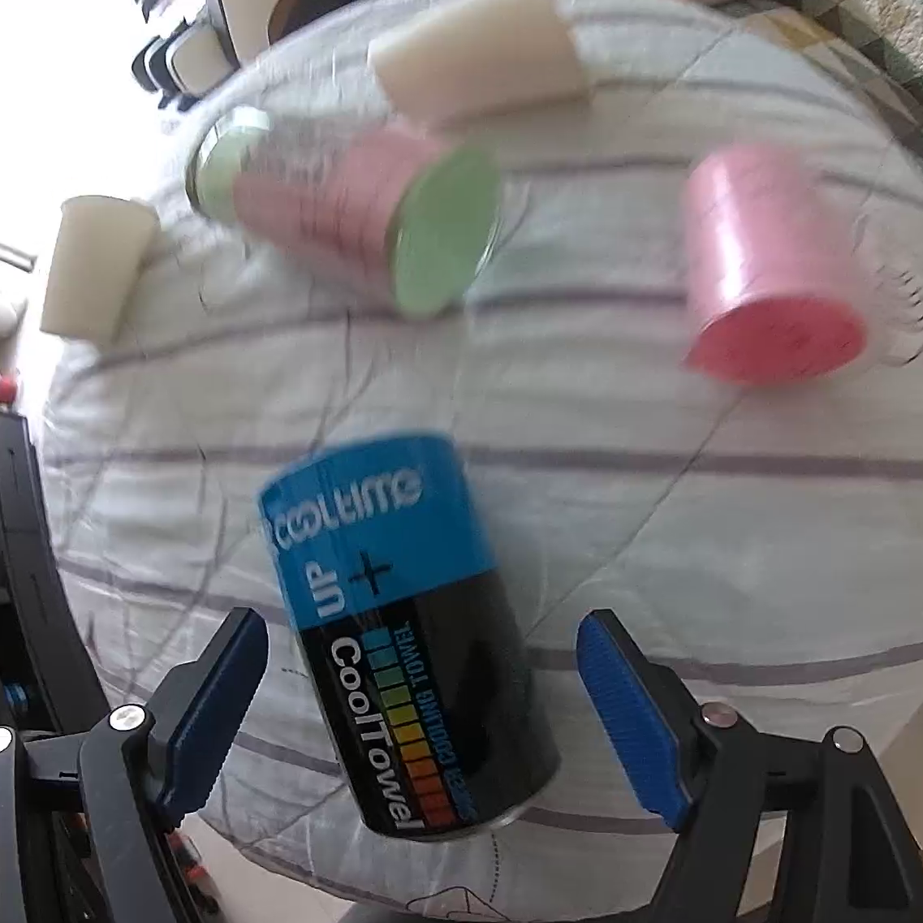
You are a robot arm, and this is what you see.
The blue can width? Answer: Approximately 5.8cm
Find the depth of the blue can. Answer: Approximately 12.5cm
Quick one: depth of the pink cup @ column 778, row 282? Answer: Approximately 9.3cm
